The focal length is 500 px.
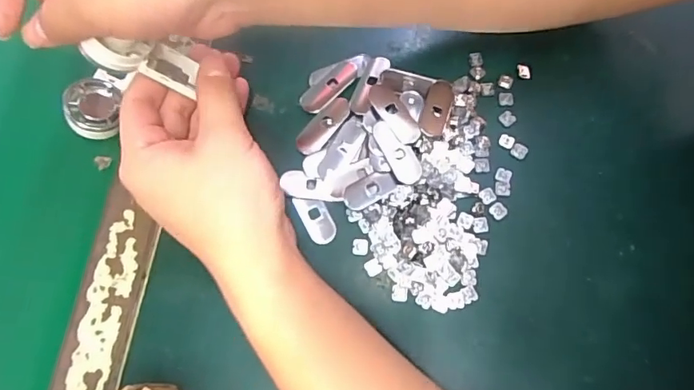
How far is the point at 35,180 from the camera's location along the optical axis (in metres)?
0.460

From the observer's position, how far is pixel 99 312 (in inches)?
13.27

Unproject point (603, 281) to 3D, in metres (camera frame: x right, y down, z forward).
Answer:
(0.166, 0.056, 0.320)

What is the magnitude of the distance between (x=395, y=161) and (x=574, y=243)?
5.18 inches

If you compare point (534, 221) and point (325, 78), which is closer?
point (534, 221)

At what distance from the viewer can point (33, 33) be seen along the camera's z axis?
28.8 cm

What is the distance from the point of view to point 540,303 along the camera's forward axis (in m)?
0.319

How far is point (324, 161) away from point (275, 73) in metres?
0.086

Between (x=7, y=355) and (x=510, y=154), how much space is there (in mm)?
426

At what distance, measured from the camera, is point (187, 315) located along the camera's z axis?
0.336 meters

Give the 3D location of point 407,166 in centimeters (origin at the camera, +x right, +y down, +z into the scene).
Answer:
(4.2, -2.0, 34.8)

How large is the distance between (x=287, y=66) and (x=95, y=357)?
241mm

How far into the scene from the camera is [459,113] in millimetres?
361

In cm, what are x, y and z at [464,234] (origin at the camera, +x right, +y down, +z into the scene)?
(8.0, 2.7, 33.6)

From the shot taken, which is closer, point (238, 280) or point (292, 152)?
point (238, 280)

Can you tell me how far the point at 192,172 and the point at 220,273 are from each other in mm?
58

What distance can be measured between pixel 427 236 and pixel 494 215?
0.162 ft

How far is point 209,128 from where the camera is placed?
0.290 m

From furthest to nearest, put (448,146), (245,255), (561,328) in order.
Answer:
(448,146), (561,328), (245,255)

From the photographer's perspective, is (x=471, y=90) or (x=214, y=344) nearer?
(x=214, y=344)

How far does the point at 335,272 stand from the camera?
0.336m

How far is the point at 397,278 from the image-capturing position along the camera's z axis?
329 millimetres

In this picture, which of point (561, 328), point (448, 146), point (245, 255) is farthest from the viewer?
point (448, 146)
